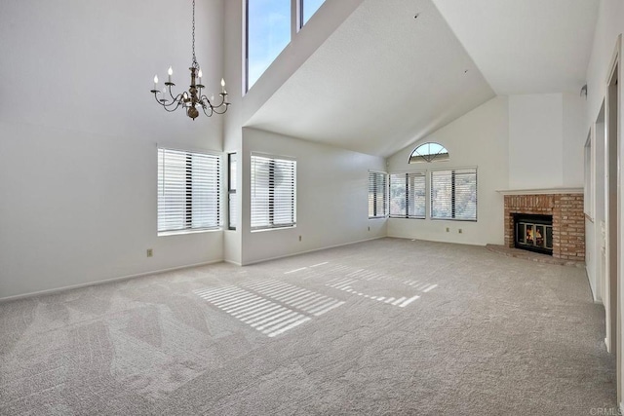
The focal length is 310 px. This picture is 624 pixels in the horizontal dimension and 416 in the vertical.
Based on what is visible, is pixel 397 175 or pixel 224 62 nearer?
pixel 224 62

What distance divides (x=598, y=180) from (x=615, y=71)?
1.82 m

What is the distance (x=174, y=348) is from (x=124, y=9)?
4.70 meters

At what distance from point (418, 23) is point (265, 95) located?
2377 mm

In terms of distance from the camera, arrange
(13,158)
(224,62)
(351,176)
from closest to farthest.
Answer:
1. (13,158)
2. (224,62)
3. (351,176)

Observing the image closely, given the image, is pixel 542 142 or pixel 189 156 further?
pixel 542 142

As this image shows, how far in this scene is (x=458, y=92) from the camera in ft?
20.9

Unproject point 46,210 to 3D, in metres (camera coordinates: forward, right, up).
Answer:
(3.82, -3.26, -0.04)

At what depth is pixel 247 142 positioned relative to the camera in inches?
214

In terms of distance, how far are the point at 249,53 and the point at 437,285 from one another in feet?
15.8

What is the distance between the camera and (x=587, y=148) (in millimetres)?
4867

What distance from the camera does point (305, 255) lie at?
6.29 metres

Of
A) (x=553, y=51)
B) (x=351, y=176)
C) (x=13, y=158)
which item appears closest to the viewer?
(x=13, y=158)

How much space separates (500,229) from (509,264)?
2067 mm

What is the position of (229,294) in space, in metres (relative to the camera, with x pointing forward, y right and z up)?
(3.83, -1.01, -1.07)

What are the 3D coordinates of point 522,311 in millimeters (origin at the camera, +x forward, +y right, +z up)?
(3225, 2175, -1070)

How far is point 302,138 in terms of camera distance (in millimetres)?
6426

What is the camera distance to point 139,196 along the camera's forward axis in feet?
15.2

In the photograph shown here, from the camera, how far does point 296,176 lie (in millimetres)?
6359

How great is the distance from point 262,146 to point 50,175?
3055mm

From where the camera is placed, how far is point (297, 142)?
20.9ft

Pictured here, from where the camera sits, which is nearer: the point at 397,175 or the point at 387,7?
the point at 387,7

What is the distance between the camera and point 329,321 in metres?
3.00
